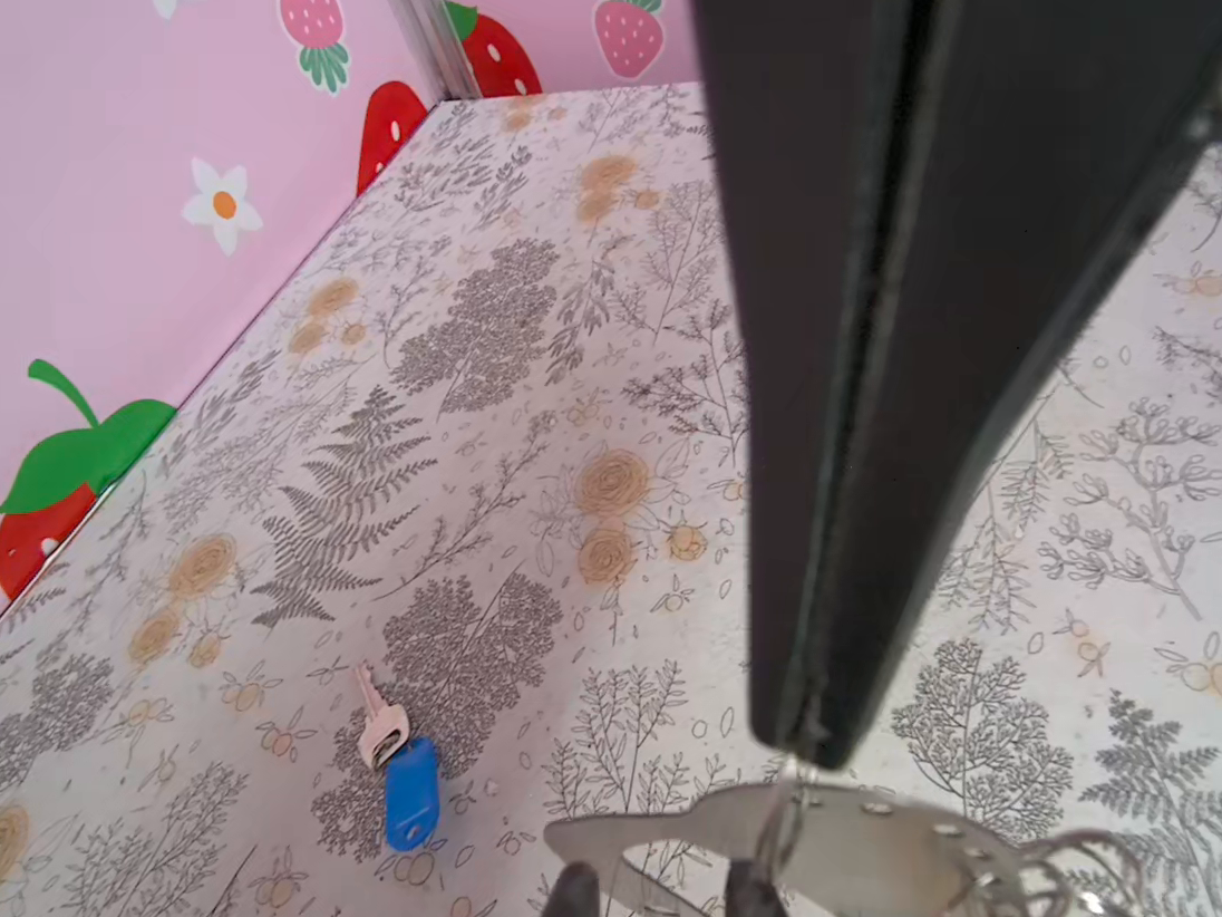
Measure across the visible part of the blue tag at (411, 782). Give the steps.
Actual size ≈ 4.2 cm
Edge pixels: (411, 741), (413, 849)
Size in pixels = √((413 − 411)² + (849 − 741)²) = 108 px
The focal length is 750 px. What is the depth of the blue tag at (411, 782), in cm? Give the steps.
Depth = focal length × actual size / size in pixels = 750 × 4.2 / 108 = 29.2 cm
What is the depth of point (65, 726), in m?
0.377
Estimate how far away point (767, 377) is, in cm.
6.2
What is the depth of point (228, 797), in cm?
33.1
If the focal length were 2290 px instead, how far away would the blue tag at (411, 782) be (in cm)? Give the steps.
Depth = focal length × actual size / size in pixels = 2290 × 4.2 / 108 = 89.1 cm
